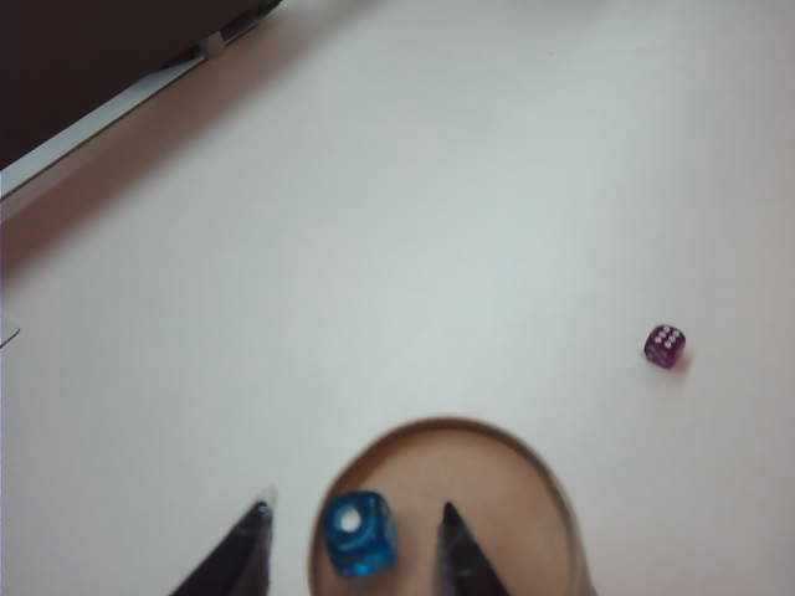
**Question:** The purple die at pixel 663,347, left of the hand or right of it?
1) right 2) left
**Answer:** 1

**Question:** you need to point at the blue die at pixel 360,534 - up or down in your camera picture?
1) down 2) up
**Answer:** 1

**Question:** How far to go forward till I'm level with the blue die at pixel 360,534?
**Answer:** 0.8 cm

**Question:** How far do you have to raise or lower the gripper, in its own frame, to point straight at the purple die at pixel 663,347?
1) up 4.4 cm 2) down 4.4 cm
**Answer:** 2

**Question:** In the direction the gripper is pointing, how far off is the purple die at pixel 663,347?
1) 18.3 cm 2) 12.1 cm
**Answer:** 2

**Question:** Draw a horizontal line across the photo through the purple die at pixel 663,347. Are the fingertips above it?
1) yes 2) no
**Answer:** 2

